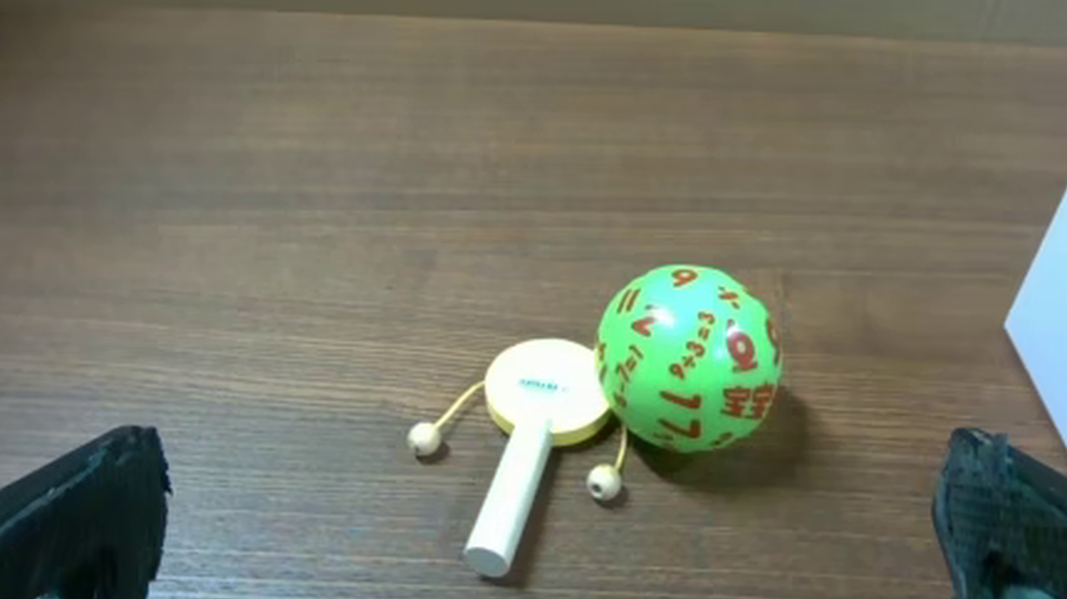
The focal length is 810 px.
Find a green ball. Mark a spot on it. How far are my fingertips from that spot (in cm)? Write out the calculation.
Where the fingertips would meet: pixel (547, 467), depth: about 9.5 cm
Green ball: pixel (689, 340), depth: about 26.2 cm
Forward = object depth - fingertip depth = 26.2 - 9.5 = 16.7 cm
Right of the fingertips: about 4.4 cm
Down from the fingertips: about 1.8 cm
Total distance = sqrt(forward^2 + right^2 + down^2) = sqrt(16.7^2 + 4.4^2 + 1.8^2) = 17.4 cm
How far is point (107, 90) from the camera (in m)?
0.529
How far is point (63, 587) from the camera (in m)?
0.079
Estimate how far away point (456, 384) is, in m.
0.324
